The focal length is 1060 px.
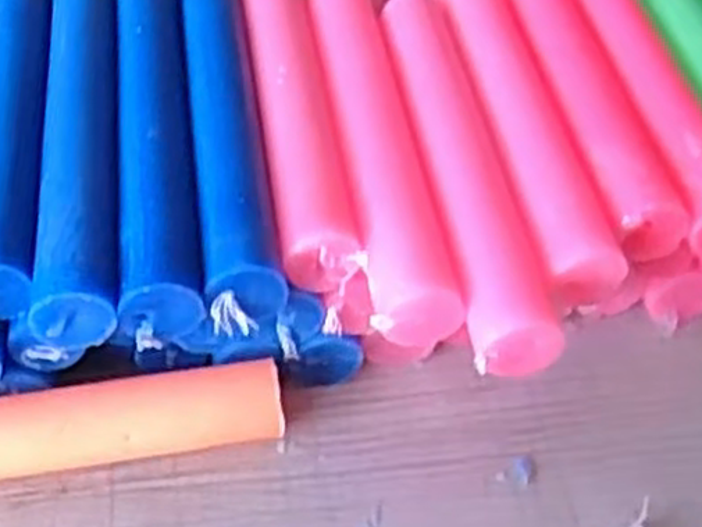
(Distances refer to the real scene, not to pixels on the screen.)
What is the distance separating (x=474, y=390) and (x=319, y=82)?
0.446 ft

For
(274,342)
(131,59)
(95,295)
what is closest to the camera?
(95,295)

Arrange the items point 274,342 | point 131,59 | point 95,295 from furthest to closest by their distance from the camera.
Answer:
point 131,59
point 274,342
point 95,295

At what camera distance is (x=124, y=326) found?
35.7 cm

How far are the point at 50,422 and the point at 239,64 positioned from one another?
163 mm

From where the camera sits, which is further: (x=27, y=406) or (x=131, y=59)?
(x=131, y=59)

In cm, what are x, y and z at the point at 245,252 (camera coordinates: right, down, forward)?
(-3.6, -0.4, 35.9)

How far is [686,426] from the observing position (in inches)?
15.94

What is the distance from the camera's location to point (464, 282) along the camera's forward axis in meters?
0.36

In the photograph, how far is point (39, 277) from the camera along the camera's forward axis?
35.4 centimetres

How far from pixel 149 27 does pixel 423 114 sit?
0.13 meters

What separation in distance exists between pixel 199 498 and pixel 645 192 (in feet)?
0.63

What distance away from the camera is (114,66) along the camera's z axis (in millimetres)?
435

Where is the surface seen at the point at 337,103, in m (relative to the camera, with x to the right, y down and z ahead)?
(-0.006, -0.063, 0.415)

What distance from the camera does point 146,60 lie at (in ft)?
1.44

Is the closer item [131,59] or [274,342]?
[274,342]

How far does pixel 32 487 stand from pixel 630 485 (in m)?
0.21

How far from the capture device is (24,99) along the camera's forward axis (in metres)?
0.42

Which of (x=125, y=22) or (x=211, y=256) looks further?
(x=125, y=22)

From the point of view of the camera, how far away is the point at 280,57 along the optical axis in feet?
1.42

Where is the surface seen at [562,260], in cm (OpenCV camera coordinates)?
(7.1, -0.1, 36.4)

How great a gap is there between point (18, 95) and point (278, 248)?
0.14 meters

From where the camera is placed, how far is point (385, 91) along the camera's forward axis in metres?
0.42
